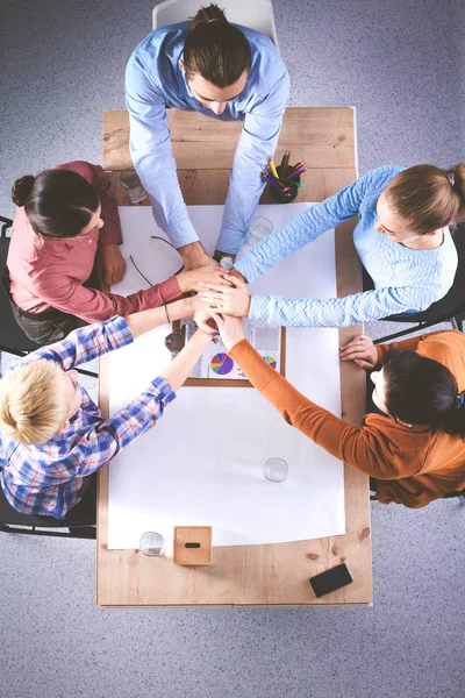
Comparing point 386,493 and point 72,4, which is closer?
point 386,493

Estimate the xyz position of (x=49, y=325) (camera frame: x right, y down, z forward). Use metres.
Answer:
(-0.65, -0.09, 1.96)

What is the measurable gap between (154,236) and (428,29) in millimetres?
2078

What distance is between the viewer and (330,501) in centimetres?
165

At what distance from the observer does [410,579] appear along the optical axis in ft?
7.93

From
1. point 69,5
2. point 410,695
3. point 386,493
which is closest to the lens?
point 386,493

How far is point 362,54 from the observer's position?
2826mm

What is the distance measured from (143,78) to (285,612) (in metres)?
2.14

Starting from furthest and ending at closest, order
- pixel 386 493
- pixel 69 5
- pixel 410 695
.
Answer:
pixel 69 5 > pixel 410 695 > pixel 386 493

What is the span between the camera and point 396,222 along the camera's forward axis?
4.82 feet

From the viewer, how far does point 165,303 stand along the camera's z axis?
69.6 inches

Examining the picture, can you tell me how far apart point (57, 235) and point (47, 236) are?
5 cm

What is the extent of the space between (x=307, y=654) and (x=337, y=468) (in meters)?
1.16

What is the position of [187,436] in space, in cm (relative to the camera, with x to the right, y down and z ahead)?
(-14, 27, 168)

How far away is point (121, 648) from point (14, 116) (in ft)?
8.44

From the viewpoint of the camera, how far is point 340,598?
1.61 m

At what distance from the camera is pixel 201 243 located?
1.83 m

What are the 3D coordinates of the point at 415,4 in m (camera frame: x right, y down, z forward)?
(0.95, -1.80, 2.86)

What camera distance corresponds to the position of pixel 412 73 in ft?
9.22

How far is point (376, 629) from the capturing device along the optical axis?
7.77 ft

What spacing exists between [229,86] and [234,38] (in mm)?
111

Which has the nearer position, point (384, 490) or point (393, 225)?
point (393, 225)

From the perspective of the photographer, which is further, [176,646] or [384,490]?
[176,646]
